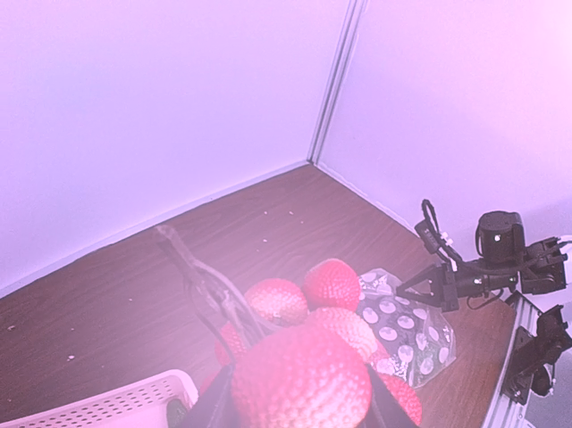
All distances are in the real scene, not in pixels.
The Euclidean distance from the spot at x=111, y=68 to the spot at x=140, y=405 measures 19 in.
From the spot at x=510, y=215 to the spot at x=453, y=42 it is 17 in.
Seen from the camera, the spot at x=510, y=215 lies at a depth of 14 in.
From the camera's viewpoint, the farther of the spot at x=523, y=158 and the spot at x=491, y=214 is the spot at x=523, y=158.
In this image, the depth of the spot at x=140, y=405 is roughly 12 in.
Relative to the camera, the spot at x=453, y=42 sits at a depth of 20 in.
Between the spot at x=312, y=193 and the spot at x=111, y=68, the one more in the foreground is the spot at x=111, y=68.
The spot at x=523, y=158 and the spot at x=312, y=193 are 20 in apart.
